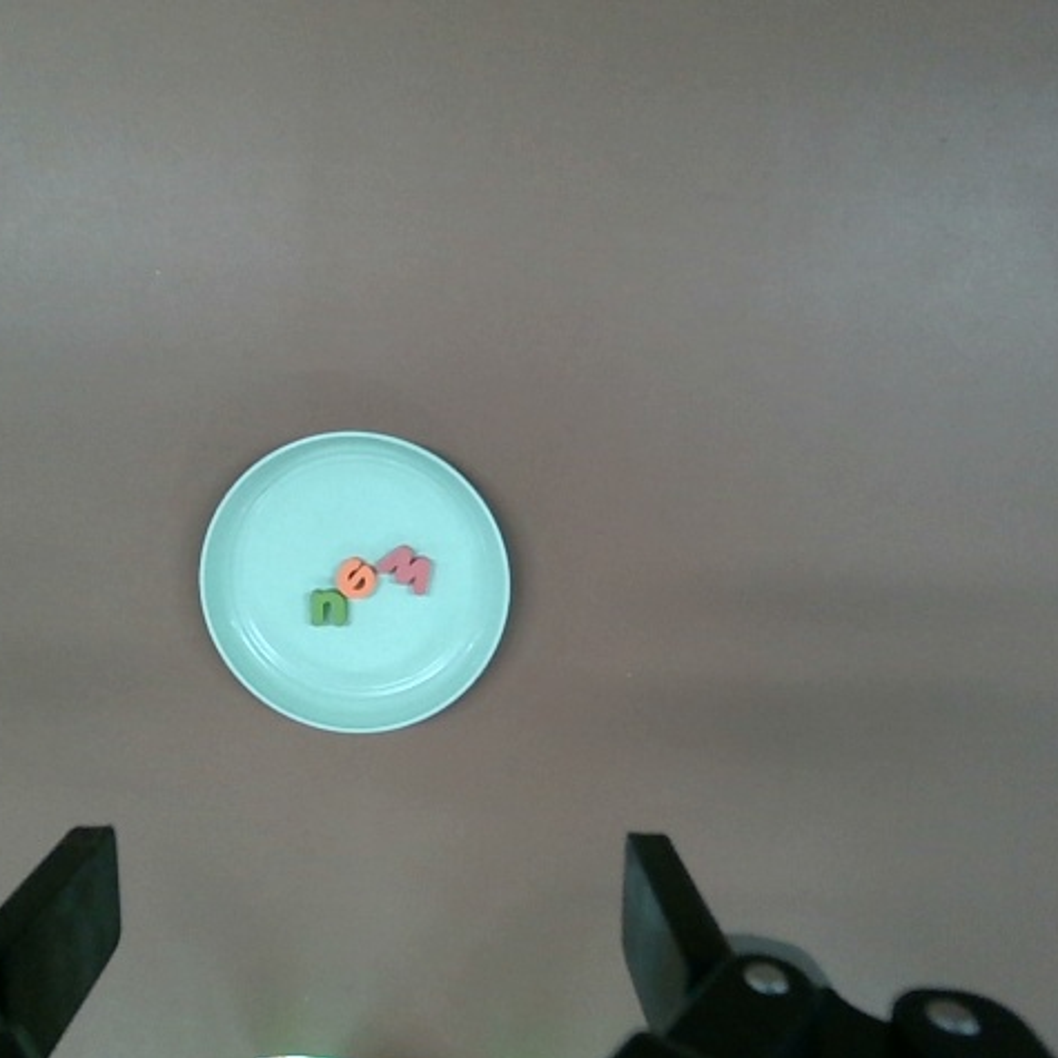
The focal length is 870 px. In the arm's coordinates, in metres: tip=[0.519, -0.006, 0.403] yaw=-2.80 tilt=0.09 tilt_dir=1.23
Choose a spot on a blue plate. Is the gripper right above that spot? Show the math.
Blue plate: pixel (328, 500)
Where the gripper would land: (445, 518)
Error right in the picture ≈ -0.075 m
Error up in the picture ≈ 0.012 m
Picture right, in the arm's axes = (cos(yaw), sin(yaw)) = (cos(-2.80), sin(-2.80)) = (-0.942, -0.335)
Picture up, in the arm's axes = (-sin(yaw), cos(yaw)) = (0.335, -0.942)
Move = error right × picture right + error up × picture up = -0.075 × (-0.942, -0.335) + 0.012 × (0.335, -0.942) = (0.075, 0.014) m
New position = tip + move = (0.519, -0.006) + (0.075, 0.014) = (0.594, 0.008) m
Length of the move = √(0.075² + 0.014²) = 0.076 m
Lined up (within 0.02 m)? 0.076 ≥ 0.02, so no
